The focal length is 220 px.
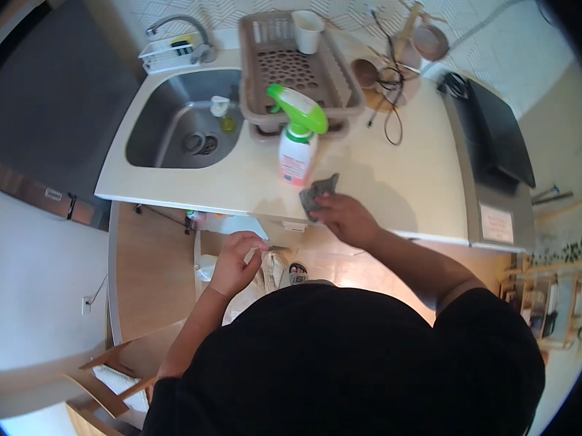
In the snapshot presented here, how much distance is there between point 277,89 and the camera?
0.28 meters

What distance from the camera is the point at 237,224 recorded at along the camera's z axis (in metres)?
1.22

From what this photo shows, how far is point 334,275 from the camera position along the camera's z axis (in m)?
1.29

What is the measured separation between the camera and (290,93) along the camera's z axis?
0.27 meters

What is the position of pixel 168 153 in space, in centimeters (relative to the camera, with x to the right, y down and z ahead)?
(-45.5, -24.5, 72.3)

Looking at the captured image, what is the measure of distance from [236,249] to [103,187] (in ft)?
1.62

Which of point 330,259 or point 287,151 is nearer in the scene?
point 287,151

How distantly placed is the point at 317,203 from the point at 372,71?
1.403ft

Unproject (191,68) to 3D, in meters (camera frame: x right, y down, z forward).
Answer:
(-0.329, -0.513, 0.581)

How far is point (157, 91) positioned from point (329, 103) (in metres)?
0.58

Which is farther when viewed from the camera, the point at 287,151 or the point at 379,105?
the point at 379,105

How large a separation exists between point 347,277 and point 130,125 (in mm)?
1322

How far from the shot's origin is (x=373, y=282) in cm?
131.3

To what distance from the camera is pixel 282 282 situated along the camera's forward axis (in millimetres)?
1258

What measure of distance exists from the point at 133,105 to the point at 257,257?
26.28 inches

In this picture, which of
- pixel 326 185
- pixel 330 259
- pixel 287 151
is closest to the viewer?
pixel 287 151

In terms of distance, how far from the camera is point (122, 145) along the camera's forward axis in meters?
0.52

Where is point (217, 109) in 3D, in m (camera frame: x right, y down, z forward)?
(-0.238, -0.358, 0.647)

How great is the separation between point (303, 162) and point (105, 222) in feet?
2.26

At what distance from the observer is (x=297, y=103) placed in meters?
0.27

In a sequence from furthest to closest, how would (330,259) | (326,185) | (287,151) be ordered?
(330,259)
(326,185)
(287,151)

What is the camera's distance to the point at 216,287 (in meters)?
0.37
